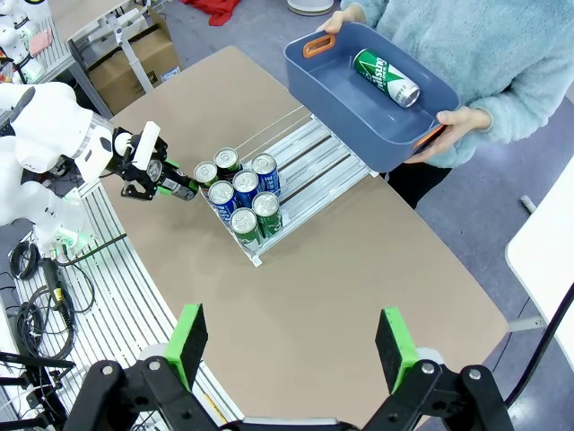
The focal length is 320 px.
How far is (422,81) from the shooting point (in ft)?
1.86

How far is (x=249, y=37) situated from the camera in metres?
2.21

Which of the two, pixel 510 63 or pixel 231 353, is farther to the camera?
pixel 231 353

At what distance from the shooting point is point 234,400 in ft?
2.01

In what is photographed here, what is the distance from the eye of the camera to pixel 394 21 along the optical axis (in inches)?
23.40

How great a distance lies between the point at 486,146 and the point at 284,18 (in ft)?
6.04

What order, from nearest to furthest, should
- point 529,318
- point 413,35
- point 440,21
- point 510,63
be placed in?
point 510,63
point 440,21
point 413,35
point 529,318

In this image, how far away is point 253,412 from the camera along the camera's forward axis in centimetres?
60.0

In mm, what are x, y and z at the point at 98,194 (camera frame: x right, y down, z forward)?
(-634, -95, 962)

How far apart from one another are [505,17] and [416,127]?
302 mm

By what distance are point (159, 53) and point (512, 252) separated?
211.3 cm

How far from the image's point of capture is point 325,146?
2.663ft

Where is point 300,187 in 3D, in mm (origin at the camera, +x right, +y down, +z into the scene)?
(35, -84, 773)

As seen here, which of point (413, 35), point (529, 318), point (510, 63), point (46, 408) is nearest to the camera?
point (510, 63)

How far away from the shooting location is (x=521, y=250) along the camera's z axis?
69.4 centimetres

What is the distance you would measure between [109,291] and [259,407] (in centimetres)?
55.2

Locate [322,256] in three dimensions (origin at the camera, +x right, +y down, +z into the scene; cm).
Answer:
(8.0, 7.5, 71.5)

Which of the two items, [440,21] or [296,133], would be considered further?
[296,133]

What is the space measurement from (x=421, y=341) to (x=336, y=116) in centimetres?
50.3

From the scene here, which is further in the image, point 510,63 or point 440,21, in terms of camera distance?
point 440,21

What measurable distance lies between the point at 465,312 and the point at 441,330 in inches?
3.06

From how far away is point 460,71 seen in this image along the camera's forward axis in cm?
54.1

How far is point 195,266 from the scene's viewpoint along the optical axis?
721 millimetres
